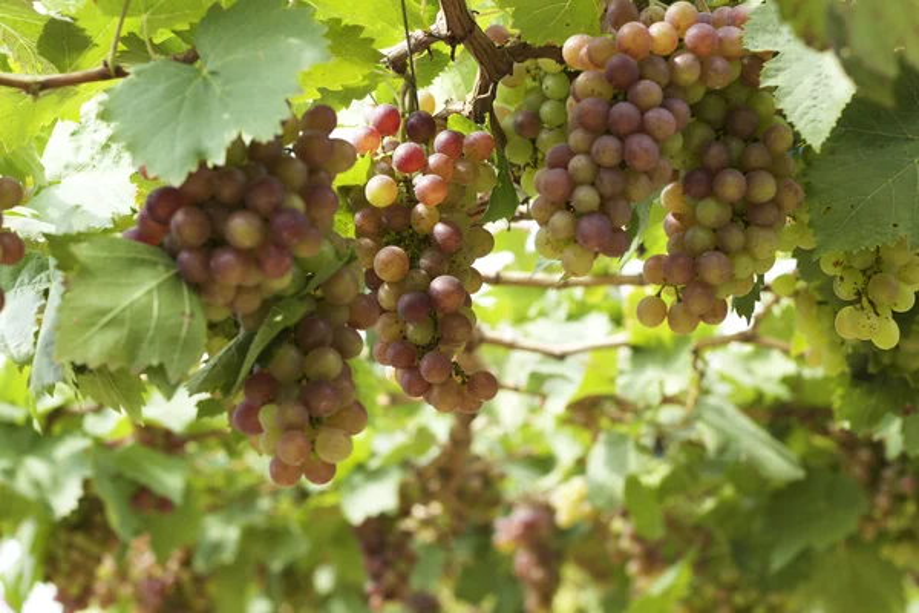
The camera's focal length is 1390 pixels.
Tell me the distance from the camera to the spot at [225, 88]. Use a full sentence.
From where the picture was taken, the spot at [225, 88] is about 89.7 cm away.

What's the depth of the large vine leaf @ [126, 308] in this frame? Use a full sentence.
From the lens, the large vine leaf @ [126, 308] is about 85.6 cm away.

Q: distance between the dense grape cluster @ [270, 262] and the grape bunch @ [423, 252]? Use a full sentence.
The straight-line distance between the dense grape cluster @ [270, 262] and the grape bunch @ [423, 252] is 16.9 cm.

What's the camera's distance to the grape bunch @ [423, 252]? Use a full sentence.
The range from the camera to the grape bunch @ [423, 252] is 99.6 cm.

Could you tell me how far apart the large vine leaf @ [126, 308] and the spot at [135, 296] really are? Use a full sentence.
In the real scene, the large vine leaf @ [126, 308] and the spot at [135, 296] are separated by 1.0 cm, point to point.

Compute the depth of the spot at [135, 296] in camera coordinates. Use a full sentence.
The spot at [135, 296] has a depth from the camera of 85.6 cm.

